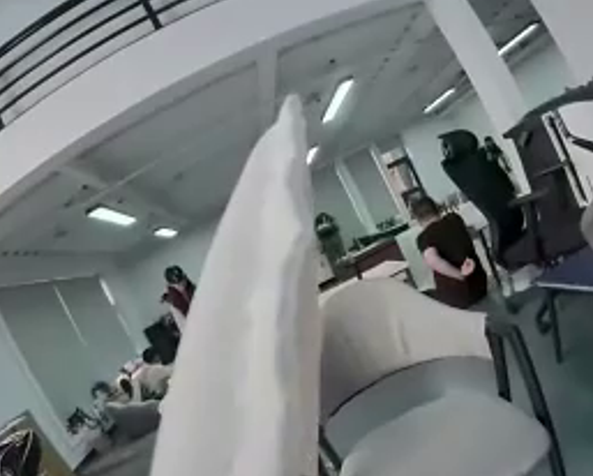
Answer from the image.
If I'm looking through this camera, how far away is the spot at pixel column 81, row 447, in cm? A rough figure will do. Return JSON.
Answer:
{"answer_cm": 326}
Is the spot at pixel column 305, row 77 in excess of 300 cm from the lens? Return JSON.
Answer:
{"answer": true}
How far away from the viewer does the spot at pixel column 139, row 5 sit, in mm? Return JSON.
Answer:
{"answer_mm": 2512}
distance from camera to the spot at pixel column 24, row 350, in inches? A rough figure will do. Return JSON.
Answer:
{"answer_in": 134}
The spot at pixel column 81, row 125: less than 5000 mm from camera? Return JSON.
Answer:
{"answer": true}
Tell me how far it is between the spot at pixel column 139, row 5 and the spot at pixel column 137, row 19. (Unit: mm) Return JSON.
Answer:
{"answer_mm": 128}
